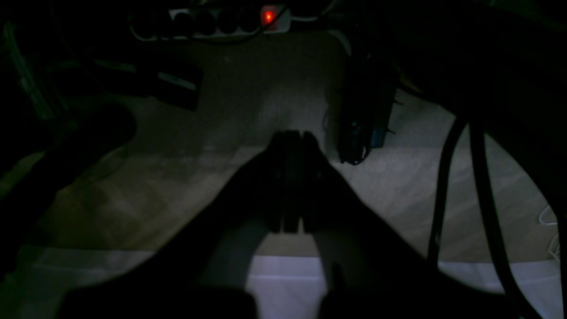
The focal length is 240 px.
Input: how far away is pixel (152, 123) from the camera in this shot
(a) 1.45 meters
(b) 0.68 meters
(c) 3.09 meters
Output: (b)
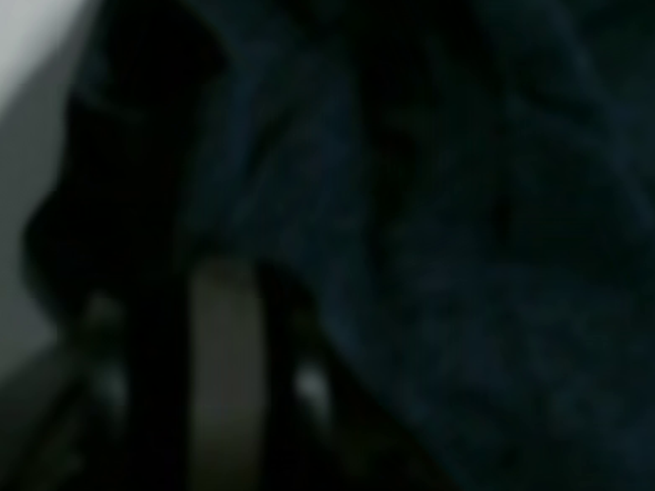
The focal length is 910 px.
Input: how far away is pixel (376, 304) from the camera in this shot
(a) 0.10 meters
(b) 0.20 meters
(c) 0.14 meters
(d) 0.28 meters
Output: (c)
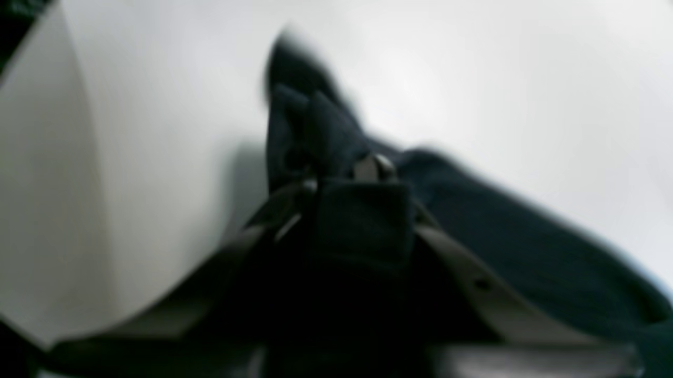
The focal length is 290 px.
Input: how far away is pixel (569, 164) from the camera in this shot
(a) 0.24 meters
(b) 0.83 meters
(c) 0.55 meters
(d) 0.37 meters
Output: (a)
